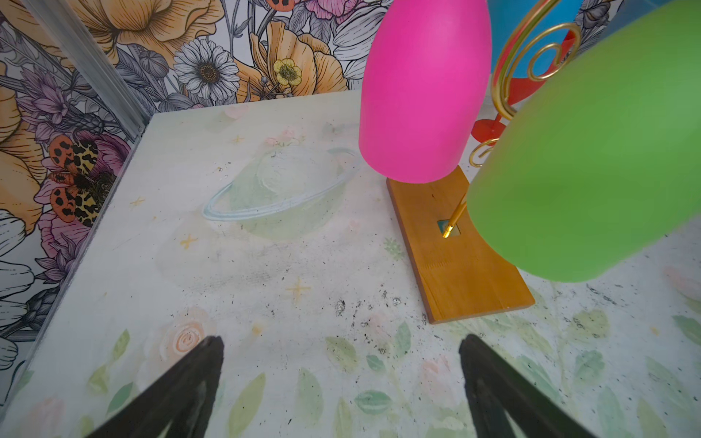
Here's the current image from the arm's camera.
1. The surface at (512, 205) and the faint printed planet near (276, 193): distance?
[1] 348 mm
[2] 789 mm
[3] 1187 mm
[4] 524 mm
1
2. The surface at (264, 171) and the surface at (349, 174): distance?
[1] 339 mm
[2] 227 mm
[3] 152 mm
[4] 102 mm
3
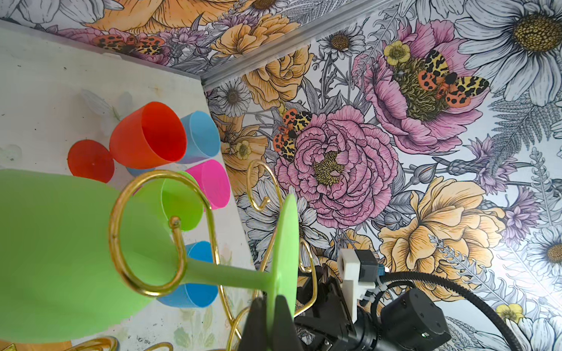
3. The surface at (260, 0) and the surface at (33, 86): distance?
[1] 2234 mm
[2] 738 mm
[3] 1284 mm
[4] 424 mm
4
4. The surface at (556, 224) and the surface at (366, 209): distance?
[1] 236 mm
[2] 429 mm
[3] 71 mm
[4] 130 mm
2
